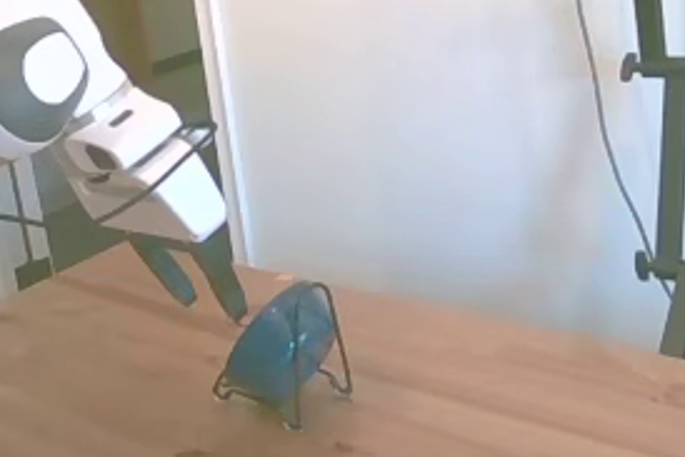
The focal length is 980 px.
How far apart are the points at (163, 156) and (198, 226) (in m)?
0.06
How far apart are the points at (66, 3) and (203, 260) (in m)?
0.24
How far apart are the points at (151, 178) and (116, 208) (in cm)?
12.5
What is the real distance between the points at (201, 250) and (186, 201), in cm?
6.8
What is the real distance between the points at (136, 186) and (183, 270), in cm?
14.5
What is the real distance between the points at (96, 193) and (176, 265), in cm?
10.2
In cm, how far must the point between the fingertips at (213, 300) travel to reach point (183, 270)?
4.7
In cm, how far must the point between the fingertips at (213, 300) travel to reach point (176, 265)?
5.2
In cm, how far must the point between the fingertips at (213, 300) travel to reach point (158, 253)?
6.7
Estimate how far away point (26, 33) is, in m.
0.70
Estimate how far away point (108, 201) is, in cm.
86.5
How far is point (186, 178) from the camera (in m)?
0.76
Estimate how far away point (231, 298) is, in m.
0.84
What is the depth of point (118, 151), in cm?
74.5
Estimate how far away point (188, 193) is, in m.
0.76
